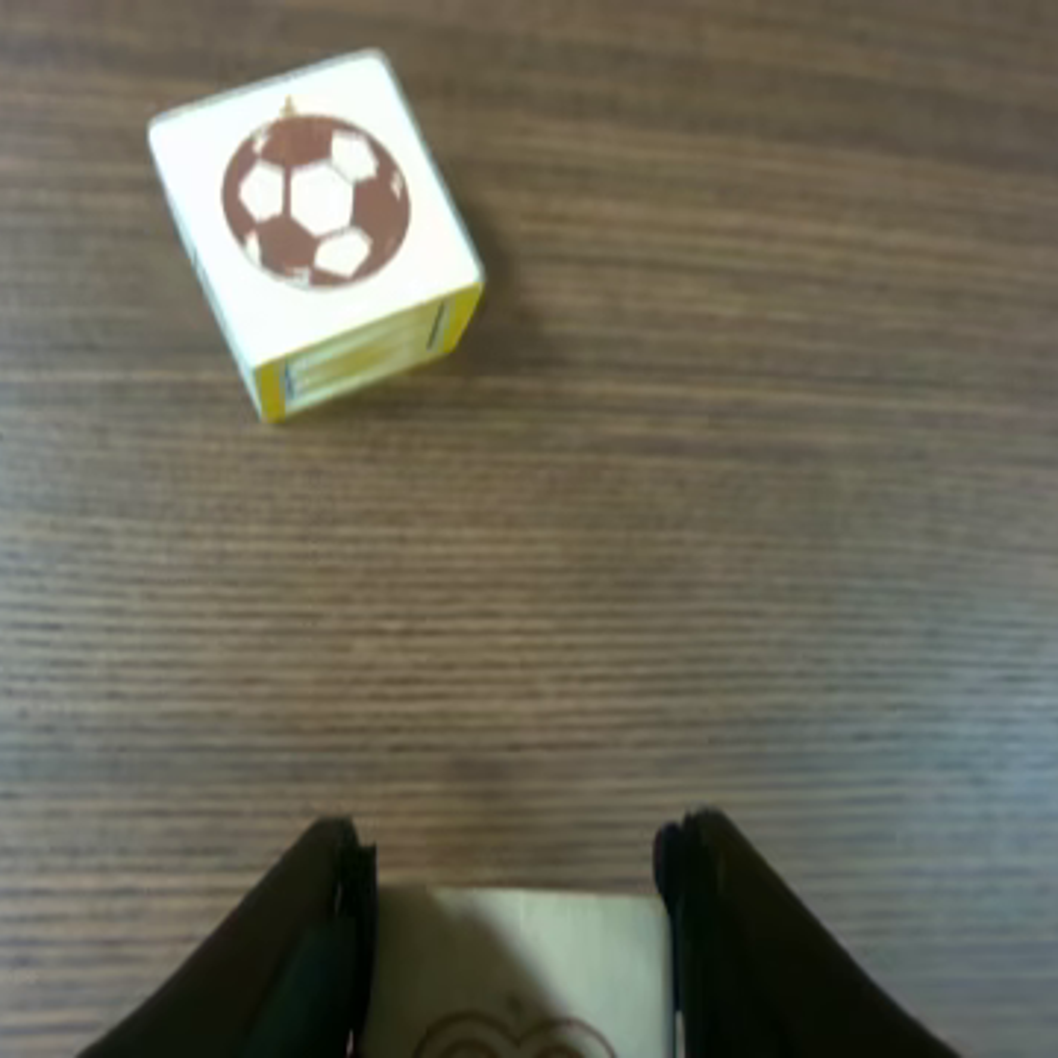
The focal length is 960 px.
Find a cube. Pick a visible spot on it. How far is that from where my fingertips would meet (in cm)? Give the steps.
Where the fingertips would meet: at (512, 869), depth ≈ 9.5 cm
Cube: at (307, 195), depth ≈ 10.9 cm
Ahead = object depth - fingertip depth = 10.9 - 9.5 = 1.4 cm
Right of the fingertips ≈ -2.4 cm
Down from the fingertips ≈ -7.2 cm
Distance = √(ahead² + right² + down²) = √(1.4² + (-2.4)² + (-7.2)²) = 7.7 cm
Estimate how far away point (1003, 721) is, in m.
0.152
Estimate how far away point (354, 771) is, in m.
0.132
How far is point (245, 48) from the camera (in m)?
0.141
